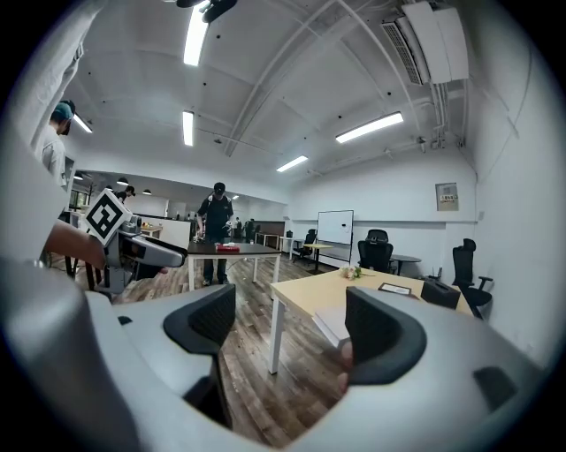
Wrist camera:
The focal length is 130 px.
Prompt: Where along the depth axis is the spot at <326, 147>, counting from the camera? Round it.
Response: That's 322 cm.

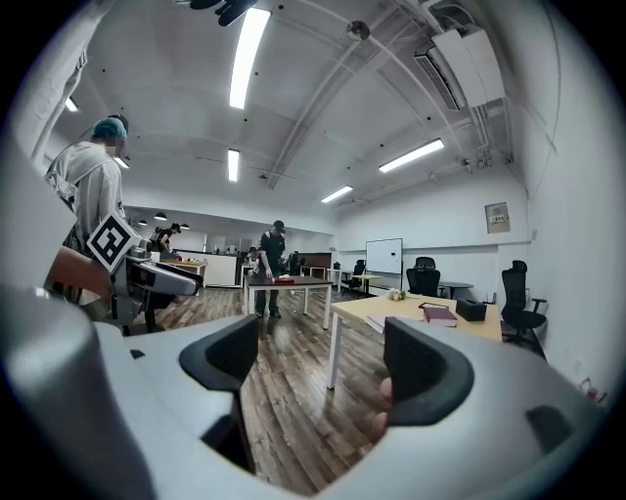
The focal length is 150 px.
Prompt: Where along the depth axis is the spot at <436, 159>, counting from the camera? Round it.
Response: That's 236 cm.

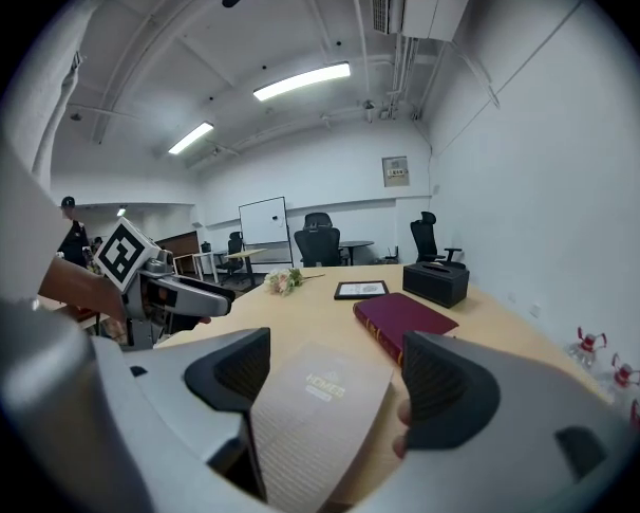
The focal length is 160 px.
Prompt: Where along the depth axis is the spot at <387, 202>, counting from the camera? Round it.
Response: That's 265 cm.

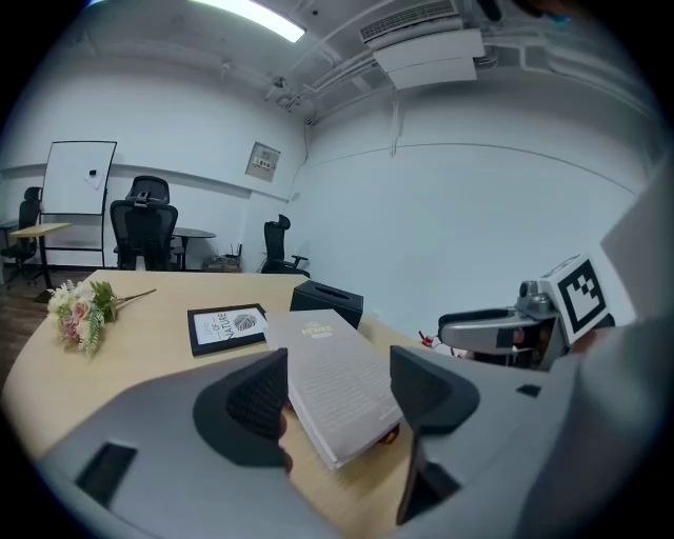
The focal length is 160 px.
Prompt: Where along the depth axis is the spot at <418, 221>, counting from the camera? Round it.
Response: That's 127 cm.

